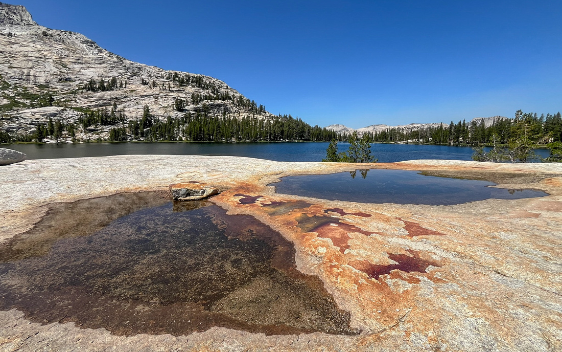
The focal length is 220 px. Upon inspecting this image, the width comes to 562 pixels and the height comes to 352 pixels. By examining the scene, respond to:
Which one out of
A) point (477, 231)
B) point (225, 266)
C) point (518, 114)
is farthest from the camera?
point (518, 114)

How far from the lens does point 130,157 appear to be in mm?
33438

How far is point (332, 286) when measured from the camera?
622 centimetres

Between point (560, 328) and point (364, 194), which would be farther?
point (364, 194)

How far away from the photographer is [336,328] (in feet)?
15.7

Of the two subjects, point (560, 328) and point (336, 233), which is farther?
point (336, 233)

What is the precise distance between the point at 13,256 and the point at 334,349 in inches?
439

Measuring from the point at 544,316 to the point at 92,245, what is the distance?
45.1 feet

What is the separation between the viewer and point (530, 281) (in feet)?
19.2

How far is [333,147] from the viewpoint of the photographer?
48.1 metres

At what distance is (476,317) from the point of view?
4672 mm

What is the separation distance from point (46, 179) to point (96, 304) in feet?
60.1

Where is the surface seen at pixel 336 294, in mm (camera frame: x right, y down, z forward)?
(1503, 3177, 5887)

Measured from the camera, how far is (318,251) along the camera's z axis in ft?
26.1

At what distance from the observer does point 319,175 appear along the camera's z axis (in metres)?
25.8

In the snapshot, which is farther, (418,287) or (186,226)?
(186,226)

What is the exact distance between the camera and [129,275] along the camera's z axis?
687cm

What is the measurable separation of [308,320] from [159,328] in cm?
334

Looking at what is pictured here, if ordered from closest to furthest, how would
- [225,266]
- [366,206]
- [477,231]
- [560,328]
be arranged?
[560,328], [225,266], [477,231], [366,206]

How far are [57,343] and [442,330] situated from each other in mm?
7706

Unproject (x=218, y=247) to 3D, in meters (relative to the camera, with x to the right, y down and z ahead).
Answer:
(-2.47, 2.82, 8.66)

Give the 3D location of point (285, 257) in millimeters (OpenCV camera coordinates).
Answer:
(174, 2916, 7840)

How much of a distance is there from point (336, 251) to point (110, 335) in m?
6.41
